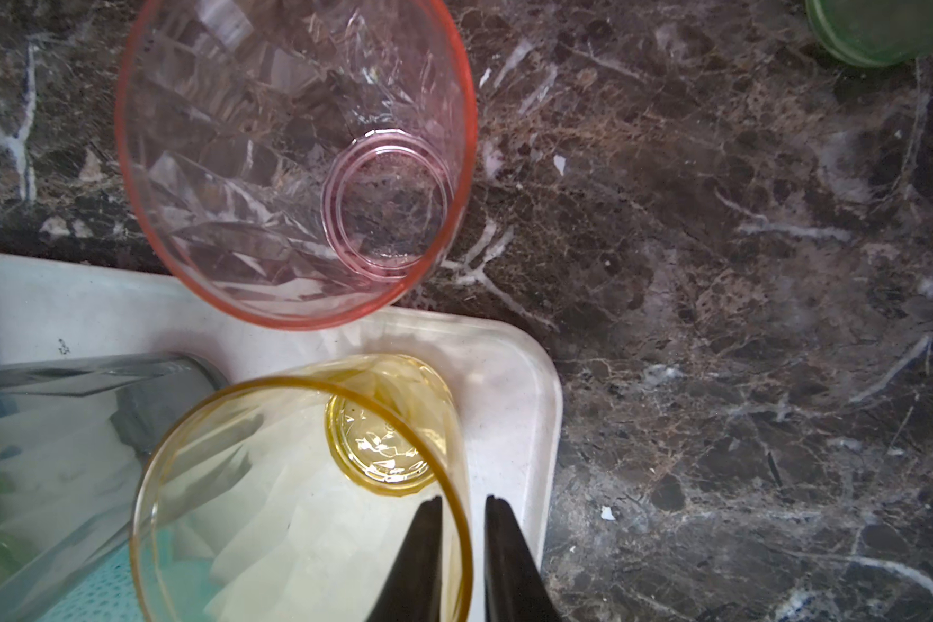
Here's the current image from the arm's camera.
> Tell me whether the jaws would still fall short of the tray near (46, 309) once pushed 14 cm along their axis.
No.
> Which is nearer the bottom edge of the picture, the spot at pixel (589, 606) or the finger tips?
The spot at pixel (589, 606).
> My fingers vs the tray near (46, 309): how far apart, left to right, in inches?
Left: 8.4 in.
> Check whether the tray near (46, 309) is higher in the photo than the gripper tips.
Yes.
